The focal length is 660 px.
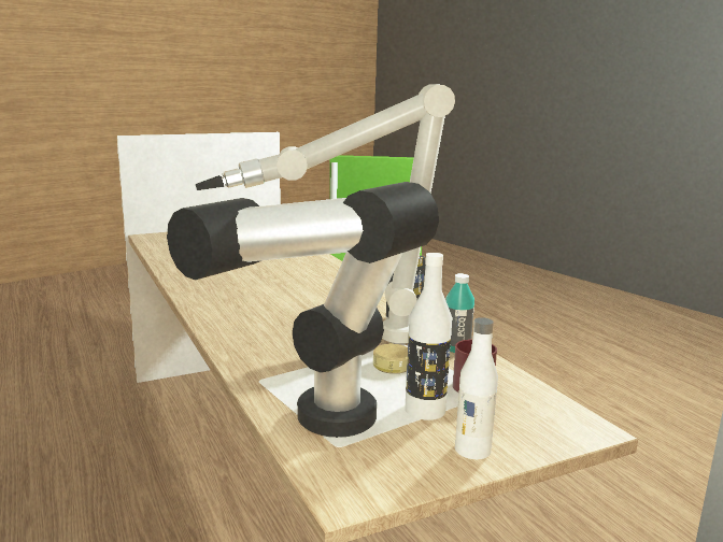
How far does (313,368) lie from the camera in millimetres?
1122

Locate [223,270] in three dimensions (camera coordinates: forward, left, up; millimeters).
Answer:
(998, 211, 1)

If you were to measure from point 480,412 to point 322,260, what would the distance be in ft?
3.933

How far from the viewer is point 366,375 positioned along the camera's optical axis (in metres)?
1.367

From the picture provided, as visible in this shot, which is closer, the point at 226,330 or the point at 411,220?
the point at 411,220

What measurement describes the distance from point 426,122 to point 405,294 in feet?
1.257

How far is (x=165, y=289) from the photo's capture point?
1.858 m

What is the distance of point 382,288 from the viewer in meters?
1.066

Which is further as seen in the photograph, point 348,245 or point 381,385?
point 381,385

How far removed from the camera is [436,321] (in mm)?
1148

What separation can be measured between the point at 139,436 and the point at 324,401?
52.93 inches

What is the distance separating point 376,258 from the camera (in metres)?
0.985

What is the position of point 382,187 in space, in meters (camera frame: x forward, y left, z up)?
(1.006, -0.032, 0.127)

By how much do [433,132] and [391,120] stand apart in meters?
0.093

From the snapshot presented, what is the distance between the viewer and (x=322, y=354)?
3.614 ft

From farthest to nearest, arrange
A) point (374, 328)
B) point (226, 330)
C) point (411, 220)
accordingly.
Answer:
point (226, 330) → point (374, 328) → point (411, 220)

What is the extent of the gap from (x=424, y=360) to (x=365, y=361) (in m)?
0.286

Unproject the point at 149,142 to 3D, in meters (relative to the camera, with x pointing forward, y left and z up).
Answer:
(2.396, 0.780, 0.472)

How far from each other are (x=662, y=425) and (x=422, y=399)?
5.322 feet

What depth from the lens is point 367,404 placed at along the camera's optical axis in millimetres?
1176

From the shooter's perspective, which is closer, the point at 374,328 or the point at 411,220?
the point at 411,220

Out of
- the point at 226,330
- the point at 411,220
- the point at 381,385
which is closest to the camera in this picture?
the point at 411,220

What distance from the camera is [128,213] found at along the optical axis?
95.69 inches
